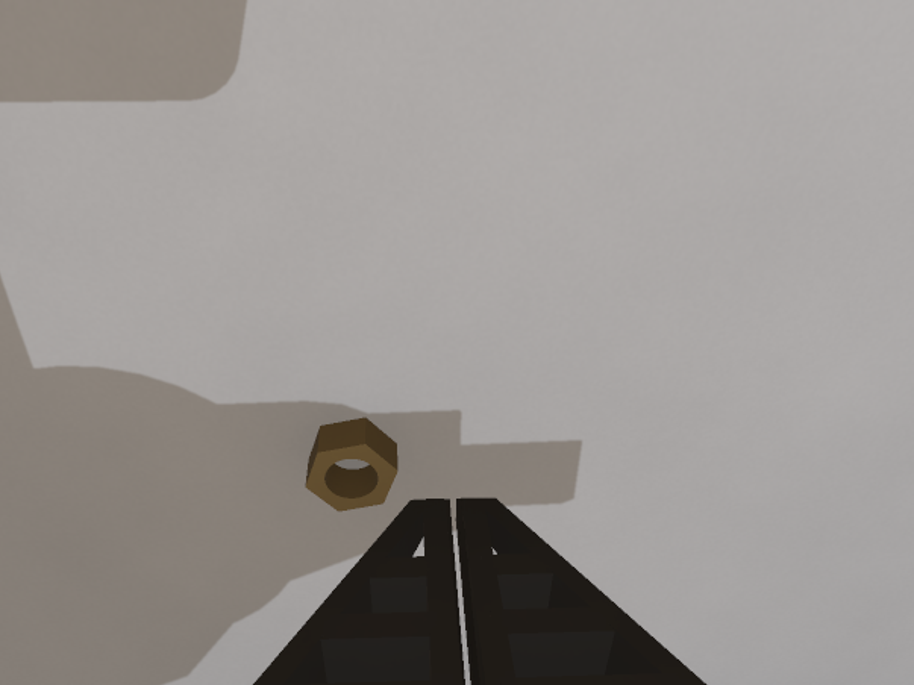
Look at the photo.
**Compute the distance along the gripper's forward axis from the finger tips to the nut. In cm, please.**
1.8 centimeters

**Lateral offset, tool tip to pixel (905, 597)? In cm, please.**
9.6 centimeters to the right

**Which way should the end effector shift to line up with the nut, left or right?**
Left

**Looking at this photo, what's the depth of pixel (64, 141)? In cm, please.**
8.6 centimeters

